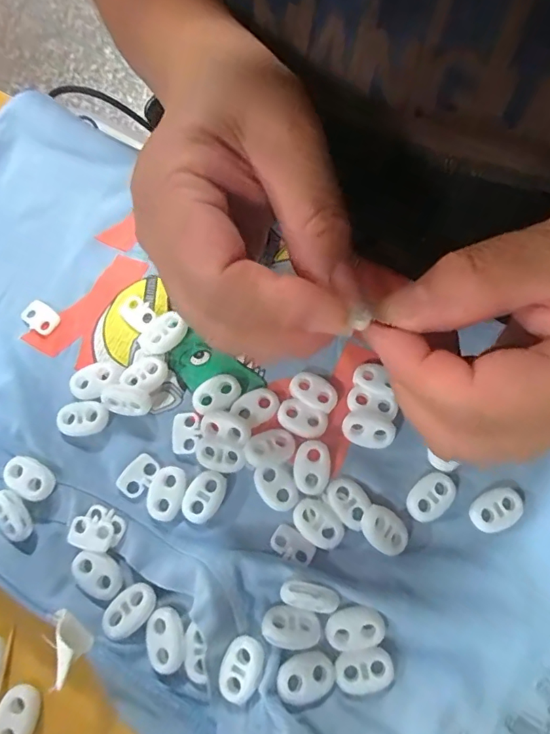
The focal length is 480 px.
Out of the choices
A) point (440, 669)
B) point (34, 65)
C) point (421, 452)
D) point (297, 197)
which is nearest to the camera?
point (297, 197)

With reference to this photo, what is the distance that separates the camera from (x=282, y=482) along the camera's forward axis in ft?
0.66

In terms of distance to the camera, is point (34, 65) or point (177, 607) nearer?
point (177, 607)

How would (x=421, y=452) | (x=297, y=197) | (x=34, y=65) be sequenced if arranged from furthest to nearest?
(x=34, y=65) > (x=421, y=452) > (x=297, y=197)

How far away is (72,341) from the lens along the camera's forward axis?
22.8 centimetres

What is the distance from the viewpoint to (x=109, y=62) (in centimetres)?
98.8

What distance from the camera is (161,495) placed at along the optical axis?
202mm

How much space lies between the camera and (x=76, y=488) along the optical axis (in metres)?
0.20

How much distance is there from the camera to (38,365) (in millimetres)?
224

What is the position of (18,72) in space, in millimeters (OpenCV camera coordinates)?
(-536, -616, 1001)

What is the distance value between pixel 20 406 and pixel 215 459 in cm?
9.3

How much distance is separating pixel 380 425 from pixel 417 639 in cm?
8.2

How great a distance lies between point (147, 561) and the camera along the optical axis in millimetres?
194

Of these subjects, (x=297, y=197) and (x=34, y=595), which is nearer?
(x=297, y=197)

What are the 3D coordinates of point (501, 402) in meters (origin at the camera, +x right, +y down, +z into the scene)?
(0.063, 0.010, 0.133)

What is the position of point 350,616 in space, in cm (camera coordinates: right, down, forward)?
(2.9, 9.6, 18.4)

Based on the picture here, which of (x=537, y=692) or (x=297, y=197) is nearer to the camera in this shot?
(x=297, y=197)

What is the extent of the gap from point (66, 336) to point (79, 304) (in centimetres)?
1.7

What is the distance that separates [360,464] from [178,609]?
0.09 meters

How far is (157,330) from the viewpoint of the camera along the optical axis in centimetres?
22.2

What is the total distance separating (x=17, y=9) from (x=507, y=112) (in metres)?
1.29

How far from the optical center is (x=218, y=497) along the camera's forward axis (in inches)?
7.92

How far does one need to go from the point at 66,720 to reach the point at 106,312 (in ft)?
0.55
